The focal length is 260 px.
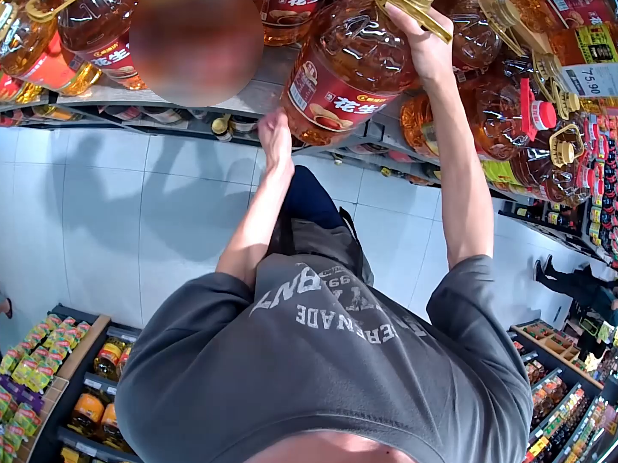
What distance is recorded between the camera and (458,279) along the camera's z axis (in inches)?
11.29

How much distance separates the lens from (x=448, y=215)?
31.3 cm

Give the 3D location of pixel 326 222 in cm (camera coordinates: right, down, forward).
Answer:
(4.4, -2.2, 63.8)

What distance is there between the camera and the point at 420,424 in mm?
136

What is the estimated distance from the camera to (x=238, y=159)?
51.68 inches

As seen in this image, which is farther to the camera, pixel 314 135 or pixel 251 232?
pixel 314 135

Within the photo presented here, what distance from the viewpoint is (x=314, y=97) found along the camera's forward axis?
0.330 metres

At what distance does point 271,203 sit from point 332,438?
0.345 metres

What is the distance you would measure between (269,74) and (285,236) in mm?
340

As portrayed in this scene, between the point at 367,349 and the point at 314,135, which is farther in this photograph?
the point at 314,135

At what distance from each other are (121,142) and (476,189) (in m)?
1.594

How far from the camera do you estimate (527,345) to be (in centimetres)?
207.7

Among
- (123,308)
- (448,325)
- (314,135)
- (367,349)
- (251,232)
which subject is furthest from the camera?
(123,308)

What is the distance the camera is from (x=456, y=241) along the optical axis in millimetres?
309

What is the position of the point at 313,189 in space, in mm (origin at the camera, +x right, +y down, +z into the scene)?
(14, -126, 785)

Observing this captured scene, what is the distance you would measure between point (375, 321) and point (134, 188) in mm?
1453

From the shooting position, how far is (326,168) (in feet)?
4.600

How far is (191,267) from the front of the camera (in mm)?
1355

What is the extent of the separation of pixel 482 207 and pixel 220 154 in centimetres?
126.0

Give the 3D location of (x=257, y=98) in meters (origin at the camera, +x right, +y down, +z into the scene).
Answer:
(-0.102, -0.269, 0.474)

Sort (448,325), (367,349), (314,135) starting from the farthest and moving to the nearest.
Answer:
(314,135) → (448,325) → (367,349)

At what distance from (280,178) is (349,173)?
3.560 feet

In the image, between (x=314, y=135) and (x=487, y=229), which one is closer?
(x=487, y=229)
